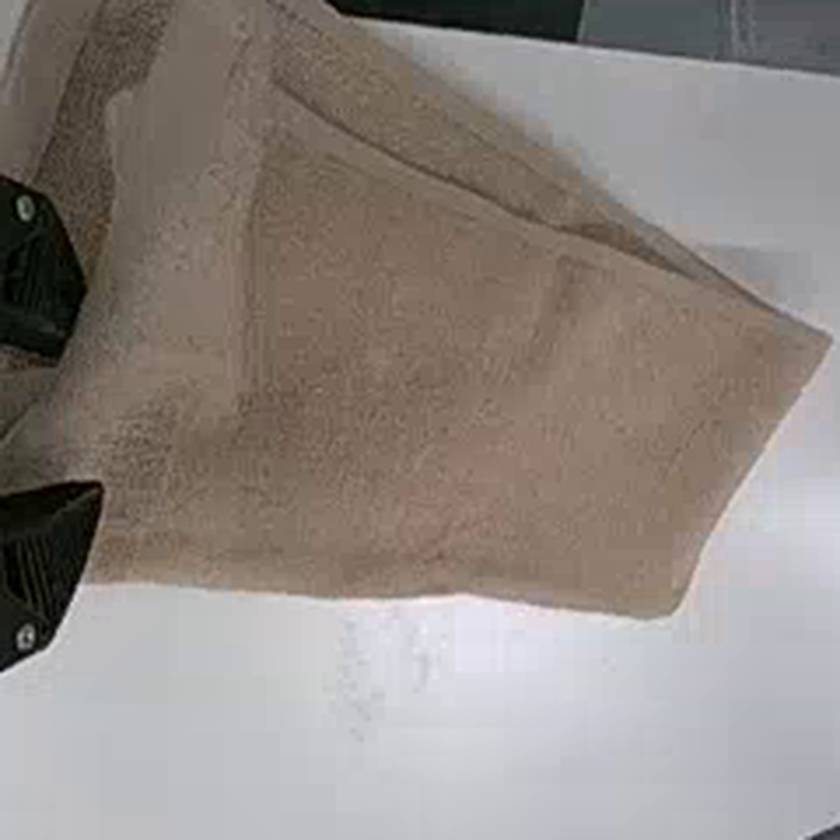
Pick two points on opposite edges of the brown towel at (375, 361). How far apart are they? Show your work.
Actual size ≈ 20.2 cm
Opposite edges: (317, 592), (445, 90)
Size in the image = √((445 − 317)² + (592 − 90)²) = 518 px
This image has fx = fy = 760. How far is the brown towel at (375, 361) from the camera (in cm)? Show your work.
Distance from the camera = focal length × actual size / size in the image = 760 × 20.2 / 518 = 29.6 cm
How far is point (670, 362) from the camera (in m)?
0.350
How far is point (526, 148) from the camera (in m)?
0.296
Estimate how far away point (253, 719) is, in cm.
35.3
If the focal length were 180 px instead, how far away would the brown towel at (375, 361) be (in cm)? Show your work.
Distance from the camera = focal length × actual size / size in the image = 180 × 20.2 / 518 = 7.0 cm
